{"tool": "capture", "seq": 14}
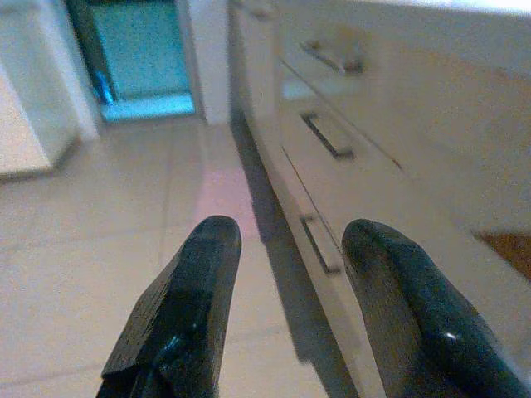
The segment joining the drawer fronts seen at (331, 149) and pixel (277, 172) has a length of 619mm.
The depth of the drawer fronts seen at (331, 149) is 567mm.
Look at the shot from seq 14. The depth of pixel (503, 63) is 224mm.
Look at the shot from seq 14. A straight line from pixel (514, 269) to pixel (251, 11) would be 1100mm long.
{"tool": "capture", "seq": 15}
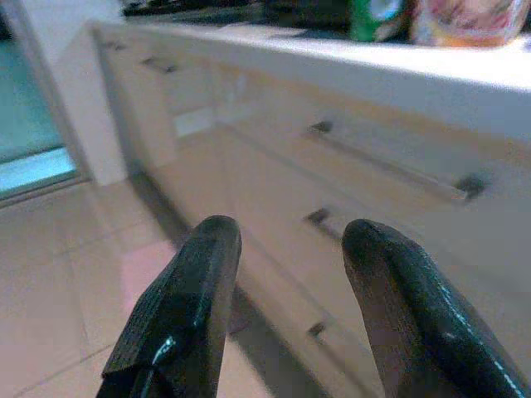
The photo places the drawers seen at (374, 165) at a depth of 357mm.
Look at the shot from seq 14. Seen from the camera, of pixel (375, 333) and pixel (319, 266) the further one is pixel (319, 266).
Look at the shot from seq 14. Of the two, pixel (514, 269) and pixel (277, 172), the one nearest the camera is pixel (514, 269).
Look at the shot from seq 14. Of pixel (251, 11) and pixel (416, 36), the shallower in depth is pixel (416, 36).
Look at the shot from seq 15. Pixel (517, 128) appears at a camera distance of 229mm.
